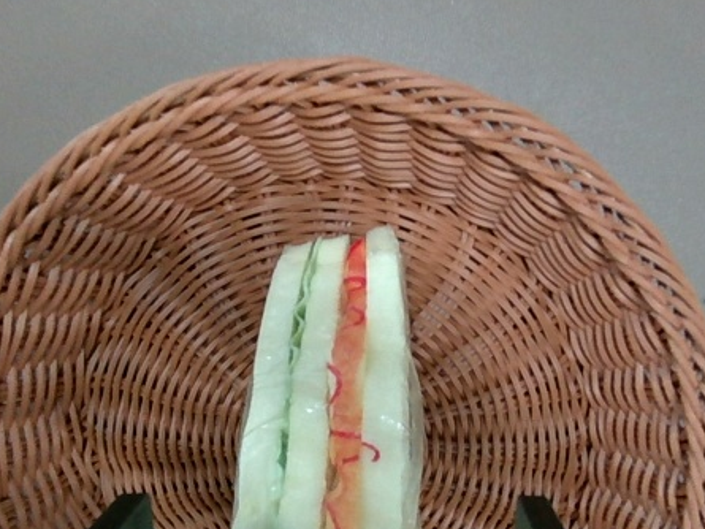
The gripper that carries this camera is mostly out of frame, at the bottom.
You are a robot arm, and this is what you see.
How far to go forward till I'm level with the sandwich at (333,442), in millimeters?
20 mm
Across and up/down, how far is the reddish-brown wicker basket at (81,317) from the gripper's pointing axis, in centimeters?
left by 11.3 cm and up by 3.2 cm
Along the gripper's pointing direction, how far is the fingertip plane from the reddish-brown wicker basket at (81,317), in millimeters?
99 mm
